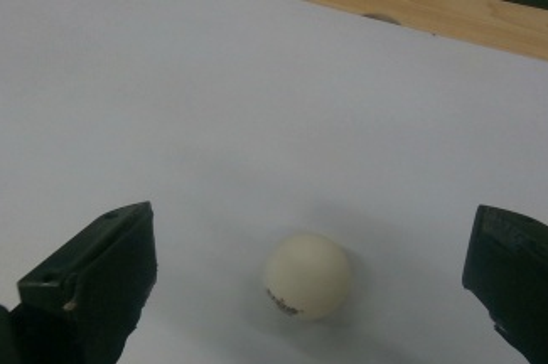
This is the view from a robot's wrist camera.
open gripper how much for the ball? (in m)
roughly 0.04 meters
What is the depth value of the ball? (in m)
It's 0.15 meters away.
